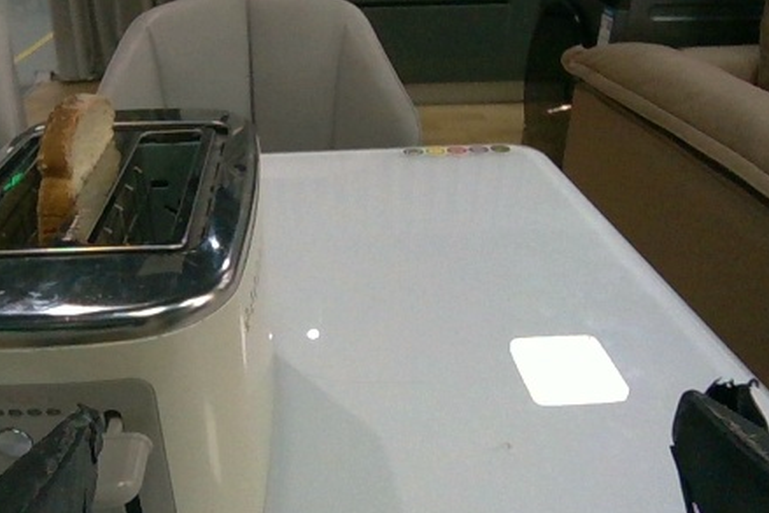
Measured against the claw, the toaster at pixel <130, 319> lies left.
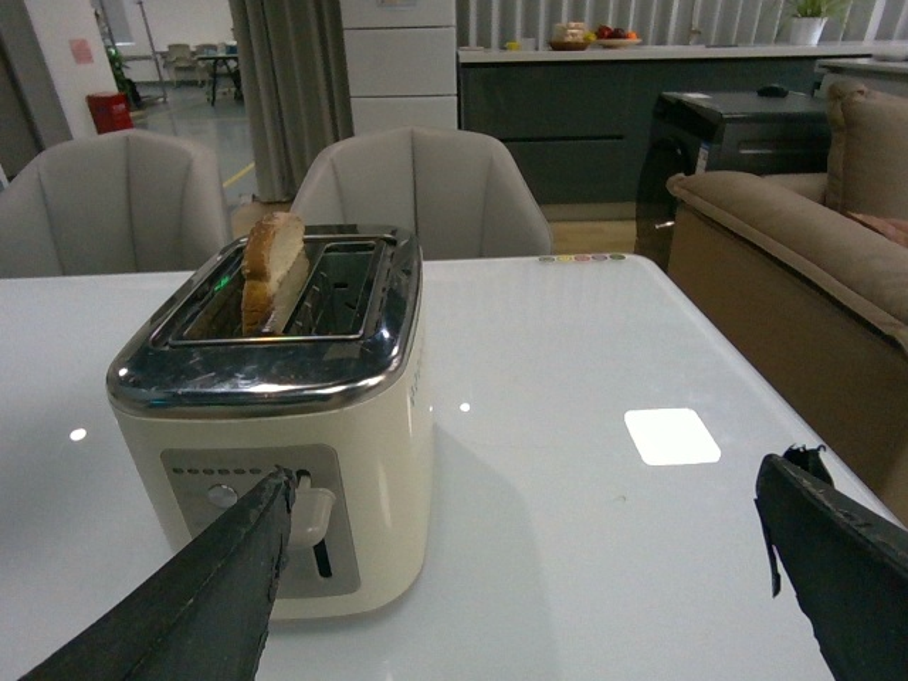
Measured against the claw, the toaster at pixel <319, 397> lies left.
